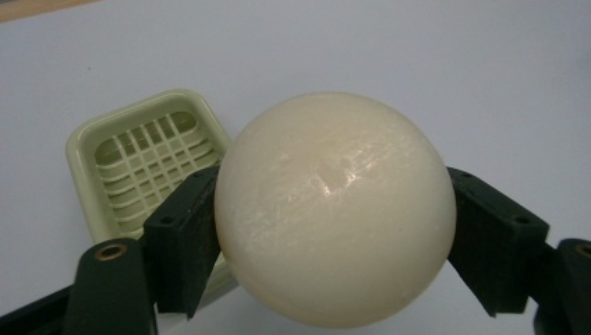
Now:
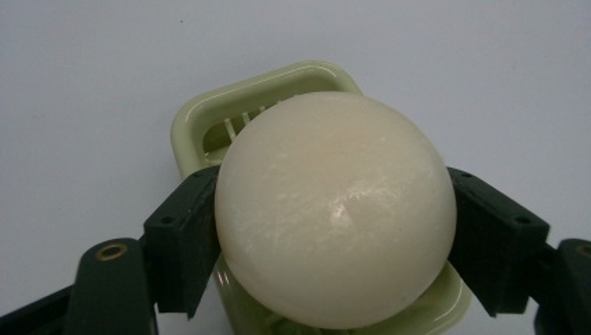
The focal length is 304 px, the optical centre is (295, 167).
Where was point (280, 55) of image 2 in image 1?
[168, 88]
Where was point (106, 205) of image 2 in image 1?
[22, 211]
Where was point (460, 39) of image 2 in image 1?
[307, 65]
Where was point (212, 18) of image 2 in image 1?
[115, 65]
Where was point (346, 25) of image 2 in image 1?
[221, 62]
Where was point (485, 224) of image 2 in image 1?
on the gripper
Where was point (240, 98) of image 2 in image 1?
[121, 120]
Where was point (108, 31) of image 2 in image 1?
[26, 80]
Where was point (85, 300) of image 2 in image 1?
on the gripper
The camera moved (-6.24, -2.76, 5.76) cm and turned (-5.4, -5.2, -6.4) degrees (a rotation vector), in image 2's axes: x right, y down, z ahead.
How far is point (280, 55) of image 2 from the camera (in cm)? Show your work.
Same point in image 1: (168, 88)
Lens distortion: small
Corrected for the turn = (168, 88) rotated by (5.4, 5.2, 6.4) degrees = (207, 47)
Parallax in x = 207 - 280 = -73 px
Pixels from centre = 207 - 295 = -88 px
Depth = (focal length × move right - pixels from centre × move ahead) / parallax = (304 × (-6.24) - (-88) × 5.76) / (-73) = (-1896.96 - (-506.88)) / (-73) = -1390.08 / (-73) = 19.0 cm
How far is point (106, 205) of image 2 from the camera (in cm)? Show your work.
Same point in image 1: (22, 211)
Lens distortion: small
Corrected for the turn = (22, 211) rotated by (5.4, 5.2, 6.4) degrees = (68, 153)
Parallax in y = 153 - 205 = -52 px
Pixels from centre = 153 - 167 = -14 px
Depth = (focal length × move down - pixels from centre × move ahead) / parallax = (304 × (-2.76) - (-14) × 5.76) / (-52) = (-839.04 - (-80.64)) / (-52) = -758.4 / (-52) = 14.6 cm
